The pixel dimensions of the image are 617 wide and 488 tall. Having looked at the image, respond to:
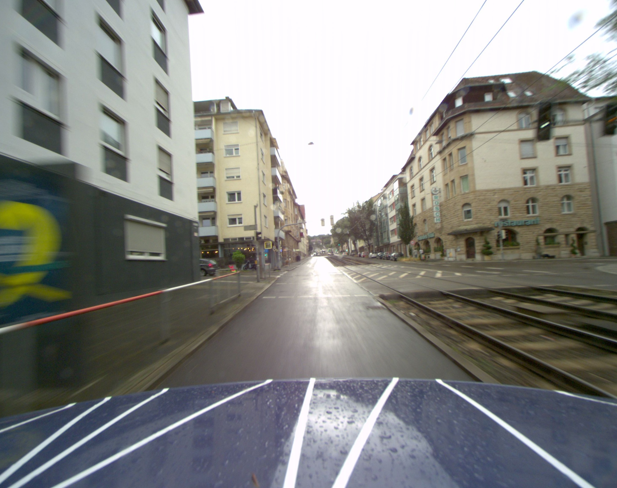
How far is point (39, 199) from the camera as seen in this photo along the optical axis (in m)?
2.74

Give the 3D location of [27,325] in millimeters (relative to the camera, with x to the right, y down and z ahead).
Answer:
(-2996, 869, 2649)

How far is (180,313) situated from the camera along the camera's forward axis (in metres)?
6.77

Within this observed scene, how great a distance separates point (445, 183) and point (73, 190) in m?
35.8

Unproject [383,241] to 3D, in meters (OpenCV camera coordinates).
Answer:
(20.07, -0.59, 64.95)

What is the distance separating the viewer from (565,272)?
32.3 feet

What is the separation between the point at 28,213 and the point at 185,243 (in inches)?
383

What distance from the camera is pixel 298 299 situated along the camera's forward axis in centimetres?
903

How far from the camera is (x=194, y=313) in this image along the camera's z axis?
6843mm

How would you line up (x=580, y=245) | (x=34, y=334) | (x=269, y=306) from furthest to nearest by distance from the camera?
1. (x=580, y=245)
2. (x=269, y=306)
3. (x=34, y=334)

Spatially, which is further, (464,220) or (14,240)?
(464,220)

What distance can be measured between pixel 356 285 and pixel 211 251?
28062mm

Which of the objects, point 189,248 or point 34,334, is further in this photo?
point 189,248

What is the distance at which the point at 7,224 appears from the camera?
276 centimetres

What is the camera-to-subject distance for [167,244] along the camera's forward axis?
10639mm

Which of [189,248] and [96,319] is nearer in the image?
[96,319]

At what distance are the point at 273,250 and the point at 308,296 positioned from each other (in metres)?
23.3

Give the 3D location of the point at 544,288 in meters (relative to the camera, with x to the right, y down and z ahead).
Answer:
(7.50, 1.42, 7.55)

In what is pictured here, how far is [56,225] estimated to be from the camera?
106 inches

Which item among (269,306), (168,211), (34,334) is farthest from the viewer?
(168,211)

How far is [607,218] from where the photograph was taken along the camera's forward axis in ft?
89.5

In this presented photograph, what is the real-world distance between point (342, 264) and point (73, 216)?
2304cm

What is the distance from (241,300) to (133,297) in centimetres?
366
